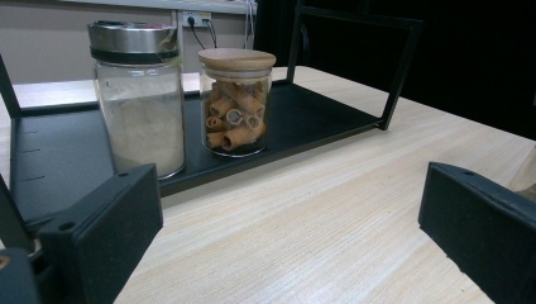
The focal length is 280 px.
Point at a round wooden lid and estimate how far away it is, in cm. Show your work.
Pixel: (228, 60)
Edges: (200, 59), (274, 59)
Apparent size = 274 − 200 = 74 px
True size ≈ 7.6 cm
Distance = focal length × true size ÷ apparent size = 280 × 7.6 ÷ 74 = 28.8 cm
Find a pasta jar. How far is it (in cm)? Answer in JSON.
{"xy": [235, 77], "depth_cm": 27.7}
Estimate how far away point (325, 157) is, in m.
0.351
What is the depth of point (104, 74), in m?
0.206
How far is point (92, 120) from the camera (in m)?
0.359
